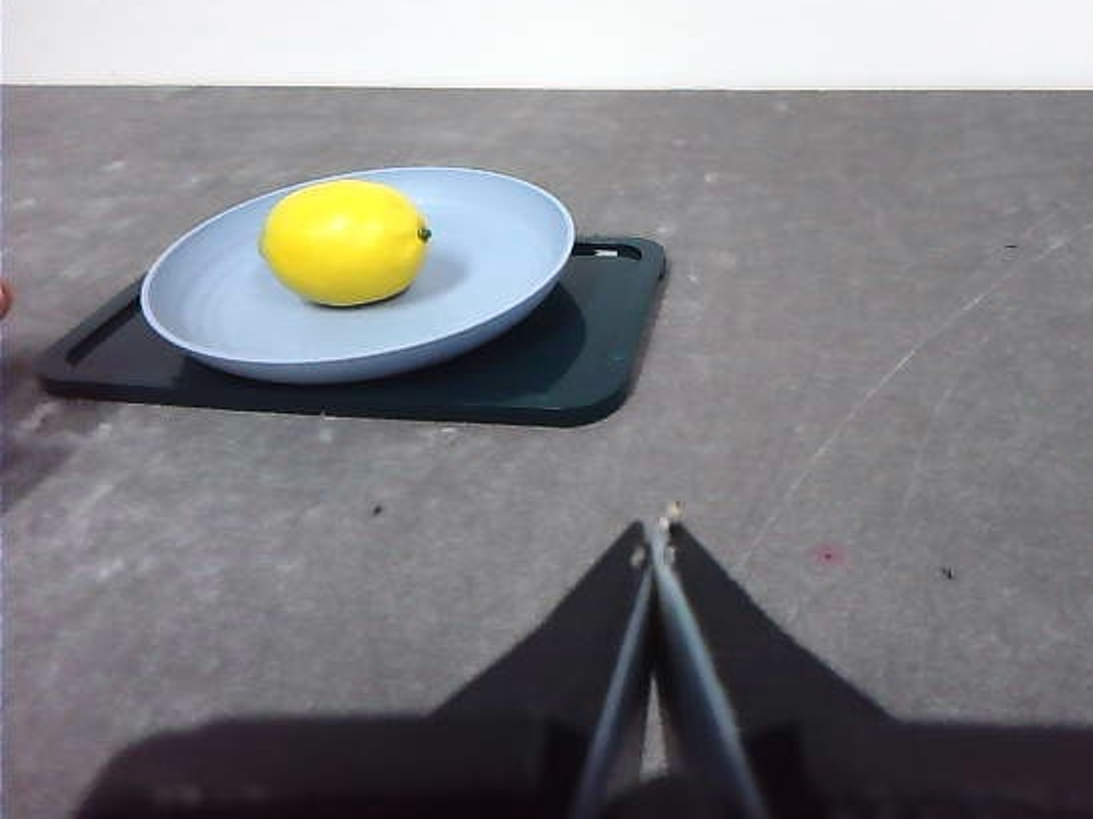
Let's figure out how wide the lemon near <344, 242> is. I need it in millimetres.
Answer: About 72 mm.
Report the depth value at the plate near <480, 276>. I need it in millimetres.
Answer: About 451 mm.
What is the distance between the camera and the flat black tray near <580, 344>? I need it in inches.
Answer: About 15.9 in.
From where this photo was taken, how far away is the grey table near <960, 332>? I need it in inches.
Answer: About 16.1 in.
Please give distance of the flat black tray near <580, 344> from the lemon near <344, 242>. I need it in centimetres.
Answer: About 11.3 cm.
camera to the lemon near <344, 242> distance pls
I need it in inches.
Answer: About 15.7 in.
